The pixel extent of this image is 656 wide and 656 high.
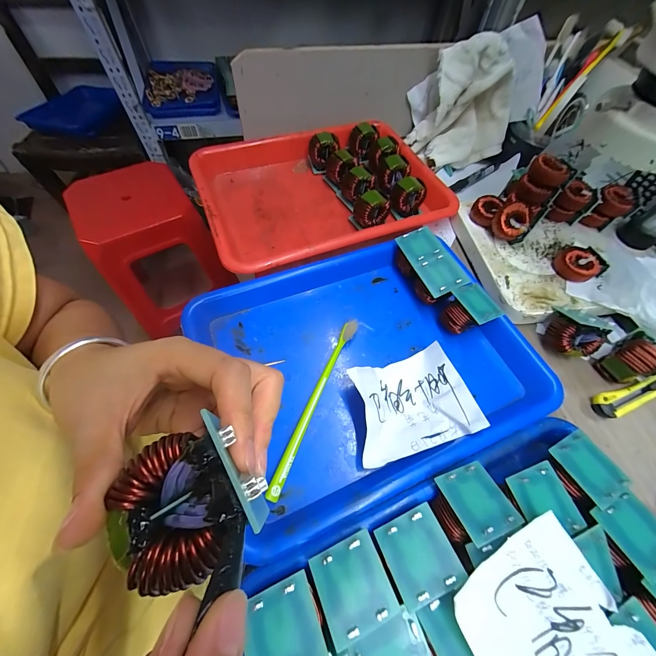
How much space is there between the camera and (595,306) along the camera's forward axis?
0.33 metres

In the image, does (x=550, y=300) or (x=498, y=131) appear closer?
(x=550, y=300)

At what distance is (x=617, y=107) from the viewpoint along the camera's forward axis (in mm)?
225

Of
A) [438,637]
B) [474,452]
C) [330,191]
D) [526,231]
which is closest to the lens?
[438,637]

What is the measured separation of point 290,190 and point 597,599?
0.53 metres

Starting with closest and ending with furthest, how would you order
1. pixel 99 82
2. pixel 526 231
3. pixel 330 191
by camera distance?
pixel 526 231, pixel 330 191, pixel 99 82

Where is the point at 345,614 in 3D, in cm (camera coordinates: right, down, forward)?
(1.1, 17.8, 17.3)

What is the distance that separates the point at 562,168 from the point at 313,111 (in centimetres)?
41.2

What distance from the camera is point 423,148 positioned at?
501 mm

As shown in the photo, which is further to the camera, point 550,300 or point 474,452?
point 550,300

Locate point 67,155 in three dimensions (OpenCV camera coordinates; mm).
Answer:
(-945, -625, 1010)

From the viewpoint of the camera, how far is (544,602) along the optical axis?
0.574 feet

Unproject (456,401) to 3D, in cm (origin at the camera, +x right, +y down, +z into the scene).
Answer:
(12.3, 7.0, 26.8)

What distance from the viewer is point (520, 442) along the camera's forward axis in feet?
0.82

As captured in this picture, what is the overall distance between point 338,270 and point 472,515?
274mm

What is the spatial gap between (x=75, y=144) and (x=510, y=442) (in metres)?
1.53

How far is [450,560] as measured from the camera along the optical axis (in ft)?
0.60

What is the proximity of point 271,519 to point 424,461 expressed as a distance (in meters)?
0.14

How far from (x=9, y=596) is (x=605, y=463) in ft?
1.28

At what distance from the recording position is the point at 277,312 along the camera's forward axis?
33.5 centimetres

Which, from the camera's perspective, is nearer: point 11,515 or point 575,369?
point 11,515

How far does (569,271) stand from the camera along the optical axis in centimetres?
34.3

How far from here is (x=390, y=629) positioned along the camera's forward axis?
17.3 cm
